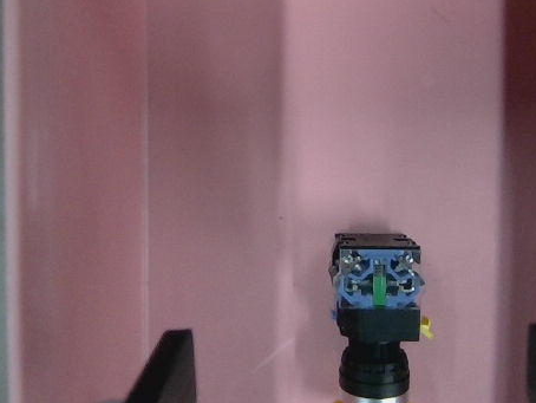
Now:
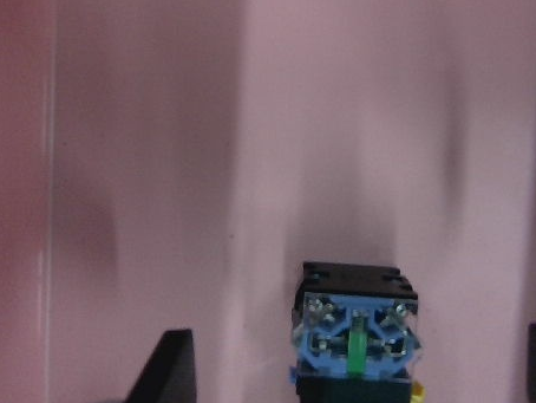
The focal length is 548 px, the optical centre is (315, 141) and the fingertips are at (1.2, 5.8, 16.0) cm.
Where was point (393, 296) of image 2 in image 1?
[403, 248]
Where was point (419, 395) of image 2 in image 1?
[426, 324]
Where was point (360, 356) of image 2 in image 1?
[382, 293]
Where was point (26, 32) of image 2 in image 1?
[130, 78]
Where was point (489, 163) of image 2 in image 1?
[466, 153]
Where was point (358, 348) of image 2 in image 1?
[380, 287]
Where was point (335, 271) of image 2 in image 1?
[359, 236]
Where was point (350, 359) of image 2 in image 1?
[374, 296]
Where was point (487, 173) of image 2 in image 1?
[465, 161]
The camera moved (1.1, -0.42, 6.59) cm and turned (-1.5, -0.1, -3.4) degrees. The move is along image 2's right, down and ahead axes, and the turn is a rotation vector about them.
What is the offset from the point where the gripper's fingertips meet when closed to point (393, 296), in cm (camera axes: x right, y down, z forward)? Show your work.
In image 1: (403, 248)
Lens distortion: small
Without the rotation = (403, 248) rotated by (1.5, 0.1, 3.4) degrees = (398, 238)
Parallax in y = 238 − 296 = -58 px
Pixels from centre = 238 − 141 = 97 px
Depth = (focal length × move down − pixels from centre × move ahead) ÷ parallax = (548 × (-0.42) − 97 × 6.59) ÷ (-58) = (-230.16 − 639.23) ÷ (-58) = -869.39 ÷ (-58) = 15.0 cm
Right of the camera = (x − centre x) × depth ÷ focal length = (393 − 315) × 15.0 ÷ 548 = 2.1 cm
Down from the camera = (y − centre y) × depth ÷ focal length = (296 − 141) × 15.0 ÷ 548 = 4.2 cm
From the fingertips = (right, down, depth) − fingertips = (2.1, 4.2, 15.0) − (1.2, 5.8, 16.0) = (0.9, -1.6, -1.0) cm
Between the fingers? maybe
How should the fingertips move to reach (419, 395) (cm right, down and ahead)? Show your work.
In image 1: (426, 324)
Lens distortion: small
Without the rotation = (426, 324) rotated by (1.5, 0.1, 3.4) degrees = (416, 314)
Parallax in y = 314 − 395 = -81 px
Pixels from centre = 314 − 141 = 173 px
Depth = (focal length × move down − pixels from centre × move ahead) ÷ parallax = (548 × (-0.42) − 173 × 6.59) ÷ (-81) = (-230.16 − 1140.07) ÷ (-81) = -1370.23 ÷ (-81) = 16.9 cm
Right of the camera = (x − centre x) × depth ÷ focal length = (419 − 315) × 16.9 ÷ 548 = 3.2 cm
Down from the camera = (y − centre y) × depth ÷ focal length = (395 − 141) × 16.9 ÷ 548 = 7.8 cm
From the fingertips = (right, down, depth) − fingertips = (3.2, 7.8, 16.9) − (1.2, 5.8, 16.0) = (2.0, 2.0, 0.9) cm
Between the fingers? no
